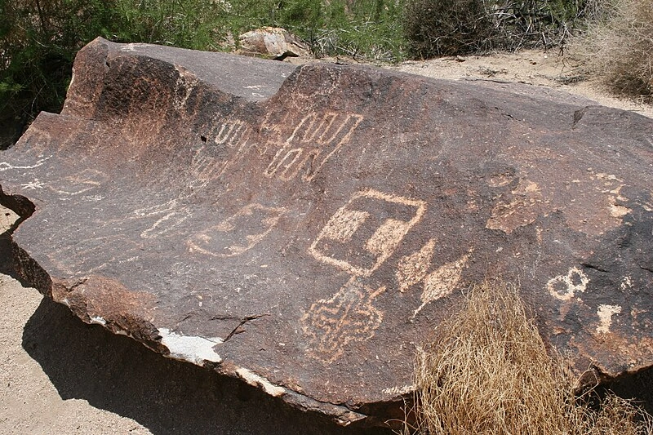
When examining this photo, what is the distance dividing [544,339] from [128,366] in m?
1.62

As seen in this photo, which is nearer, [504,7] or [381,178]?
[381,178]

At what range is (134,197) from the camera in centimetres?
298

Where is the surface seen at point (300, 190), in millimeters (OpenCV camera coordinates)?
(-99, -104, 2609)

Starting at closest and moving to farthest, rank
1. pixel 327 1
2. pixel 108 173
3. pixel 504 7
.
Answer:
pixel 108 173, pixel 504 7, pixel 327 1

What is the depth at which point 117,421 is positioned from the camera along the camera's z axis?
8.05 ft

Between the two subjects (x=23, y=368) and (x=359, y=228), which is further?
(x=23, y=368)

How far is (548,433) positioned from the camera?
181 cm

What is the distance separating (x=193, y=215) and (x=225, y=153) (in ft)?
1.20

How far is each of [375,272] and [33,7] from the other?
3.80m

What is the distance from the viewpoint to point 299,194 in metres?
2.60

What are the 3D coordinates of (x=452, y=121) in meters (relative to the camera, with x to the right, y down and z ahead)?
(0.46, -0.35, 2.47)

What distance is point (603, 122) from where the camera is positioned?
2.47m

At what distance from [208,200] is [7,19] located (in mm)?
2774

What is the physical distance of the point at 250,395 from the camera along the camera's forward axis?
246cm

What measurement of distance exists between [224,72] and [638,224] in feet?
7.44

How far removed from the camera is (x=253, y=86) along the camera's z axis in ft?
11.3

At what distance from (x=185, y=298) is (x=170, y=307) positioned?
6 centimetres

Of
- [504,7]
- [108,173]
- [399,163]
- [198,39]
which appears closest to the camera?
[399,163]

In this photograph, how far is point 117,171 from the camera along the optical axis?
3205mm

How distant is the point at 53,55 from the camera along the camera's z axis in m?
4.98

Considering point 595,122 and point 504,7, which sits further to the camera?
point 504,7

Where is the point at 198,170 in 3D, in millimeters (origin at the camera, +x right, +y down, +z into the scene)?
(-566, -210, 2994)
